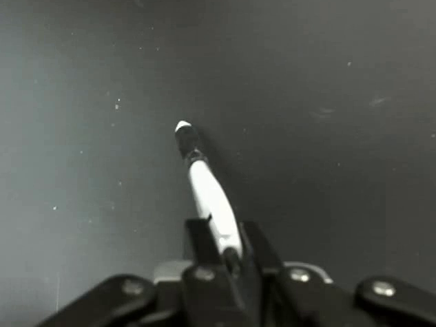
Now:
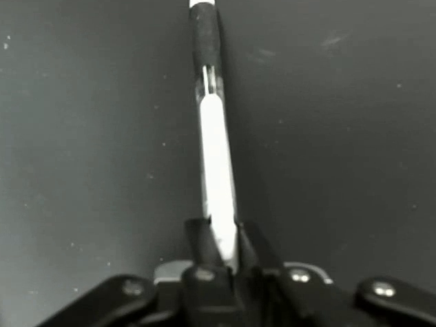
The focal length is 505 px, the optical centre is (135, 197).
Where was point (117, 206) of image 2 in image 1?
hidden
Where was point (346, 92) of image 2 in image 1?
[390, 141]
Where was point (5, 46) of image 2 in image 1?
[116, 107]
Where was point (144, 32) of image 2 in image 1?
[226, 96]
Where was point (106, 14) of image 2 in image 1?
[196, 82]
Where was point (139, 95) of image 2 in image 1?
[223, 144]
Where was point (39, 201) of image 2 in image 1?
[145, 227]
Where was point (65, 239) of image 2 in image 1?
[166, 257]
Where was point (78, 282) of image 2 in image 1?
hidden
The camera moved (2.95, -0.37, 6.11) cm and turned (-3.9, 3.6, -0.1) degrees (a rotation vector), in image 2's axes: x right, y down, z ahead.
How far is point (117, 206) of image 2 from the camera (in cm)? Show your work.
In image 1: hidden, so can't triangulate
Depth ~ 21.5 cm
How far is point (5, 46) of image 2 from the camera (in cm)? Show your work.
In image 1: (116, 107)
Lens distortion: small
Without the rotation = (116, 107) rotated by (3.9, -3.6, 0.1) degrees = (84, 70)
Parallax in x = 84 - 5 = 79 px
Pixels from centre = 84 - 135 = -51 px
Depth = (focal length * move right - pixels from centre * move ahead) / parallax = (505 * 2.95 - (-51) * 6.11) / 79 = (1489.75 - (-311.61)) / 79 = 1801.36 / 79 = 22.8 cm
